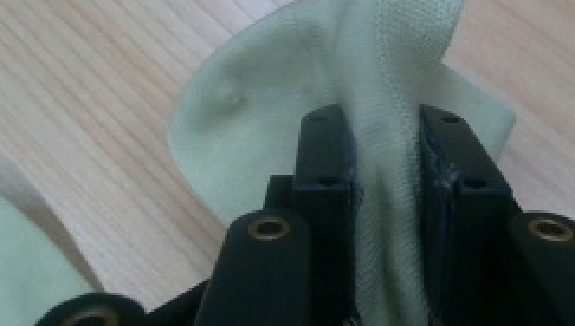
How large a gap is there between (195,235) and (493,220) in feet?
0.311

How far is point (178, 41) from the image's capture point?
0.171 metres

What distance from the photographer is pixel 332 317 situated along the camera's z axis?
0.081 m

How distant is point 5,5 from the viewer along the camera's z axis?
17.7cm

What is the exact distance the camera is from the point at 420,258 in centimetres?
8.7

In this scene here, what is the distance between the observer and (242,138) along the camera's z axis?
4.52 inches

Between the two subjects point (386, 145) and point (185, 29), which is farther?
point (185, 29)

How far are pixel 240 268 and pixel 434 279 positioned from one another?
33mm

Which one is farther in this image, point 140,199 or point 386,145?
point 140,199

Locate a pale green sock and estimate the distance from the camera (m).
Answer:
(349,81), 0.095 m

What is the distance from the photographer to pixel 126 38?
17.2cm

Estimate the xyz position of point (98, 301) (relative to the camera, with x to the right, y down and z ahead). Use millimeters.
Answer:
(-23, 17, 65)

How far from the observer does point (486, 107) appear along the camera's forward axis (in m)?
0.131

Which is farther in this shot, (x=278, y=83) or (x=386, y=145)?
(x=278, y=83)

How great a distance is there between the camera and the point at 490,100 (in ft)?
0.442

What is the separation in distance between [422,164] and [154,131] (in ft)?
0.317

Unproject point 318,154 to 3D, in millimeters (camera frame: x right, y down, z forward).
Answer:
(5, -1, 85)

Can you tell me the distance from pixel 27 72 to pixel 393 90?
0.423 ft
